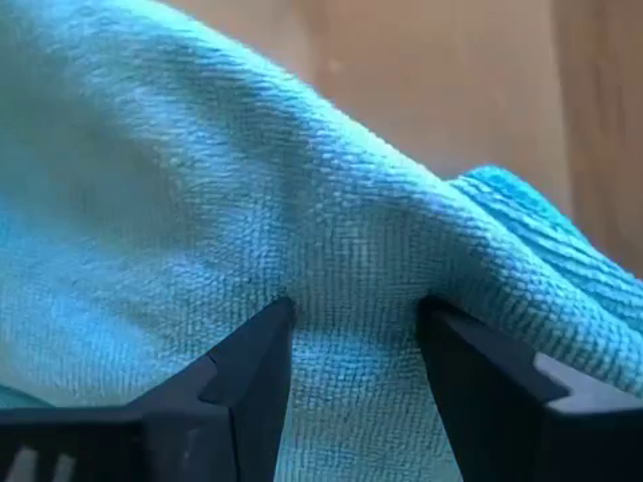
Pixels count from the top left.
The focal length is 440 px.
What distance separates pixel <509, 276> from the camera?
It's about 9.0 centimeters away.
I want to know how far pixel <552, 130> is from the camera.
9.4 centimeters.
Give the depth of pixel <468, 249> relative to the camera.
Roughly 9.2 centimeters.
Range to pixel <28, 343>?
Maybe 12.3 centimeters.
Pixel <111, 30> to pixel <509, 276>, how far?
roughly 11.0 centimeters
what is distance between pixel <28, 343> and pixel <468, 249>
About 12.2 centimeters apart.
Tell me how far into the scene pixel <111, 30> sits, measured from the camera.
Maybe 10.6 centimeters.
